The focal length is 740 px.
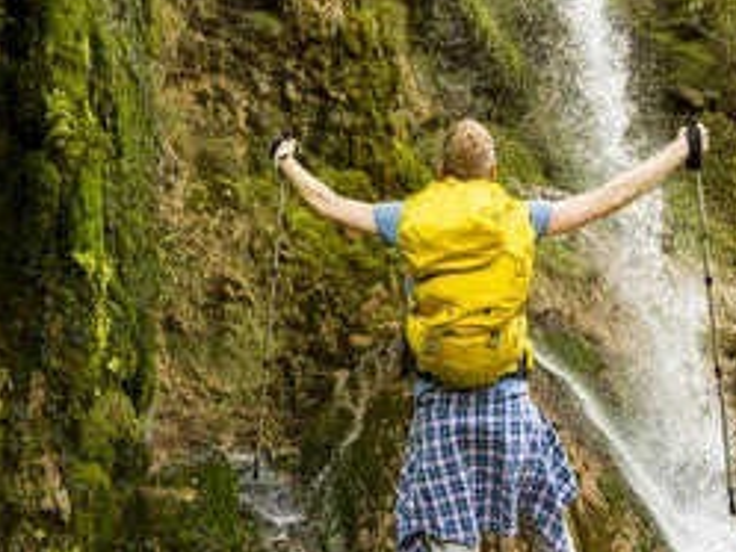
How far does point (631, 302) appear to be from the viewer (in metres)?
11.8

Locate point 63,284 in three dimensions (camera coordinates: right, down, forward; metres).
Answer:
(-1.89, 0.04, 4.69)

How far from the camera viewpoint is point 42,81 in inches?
185

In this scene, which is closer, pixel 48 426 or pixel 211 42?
pixel 48 426

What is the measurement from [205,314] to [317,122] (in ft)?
9.20

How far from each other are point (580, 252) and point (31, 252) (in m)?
8.99

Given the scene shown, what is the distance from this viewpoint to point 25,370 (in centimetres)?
456

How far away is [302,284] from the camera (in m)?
7.78

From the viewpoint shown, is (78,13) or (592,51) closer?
(78,13)

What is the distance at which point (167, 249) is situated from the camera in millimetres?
7094

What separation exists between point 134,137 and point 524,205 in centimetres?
366

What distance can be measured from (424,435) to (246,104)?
19.8ft

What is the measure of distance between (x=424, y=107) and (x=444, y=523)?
945 cm

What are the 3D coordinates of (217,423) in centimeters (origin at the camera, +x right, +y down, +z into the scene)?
(-137, 131, 696)

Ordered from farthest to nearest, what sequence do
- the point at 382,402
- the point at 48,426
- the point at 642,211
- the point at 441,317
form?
1. the point at 642,211
2. the point at 382,402
3. the point at 48,426
4. the point at 441,317

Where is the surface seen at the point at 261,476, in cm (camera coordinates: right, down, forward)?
(-92, 171, 666)

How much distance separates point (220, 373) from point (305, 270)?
1.41m

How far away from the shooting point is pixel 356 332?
308 inches

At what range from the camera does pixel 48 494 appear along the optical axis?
4.54m

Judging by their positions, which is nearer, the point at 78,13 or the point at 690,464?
the point at 78,13

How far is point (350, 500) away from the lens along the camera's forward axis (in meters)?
6.08

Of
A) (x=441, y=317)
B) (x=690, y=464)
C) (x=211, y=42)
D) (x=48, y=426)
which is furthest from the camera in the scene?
(x=690, y=464)

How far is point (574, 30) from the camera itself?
14796mm
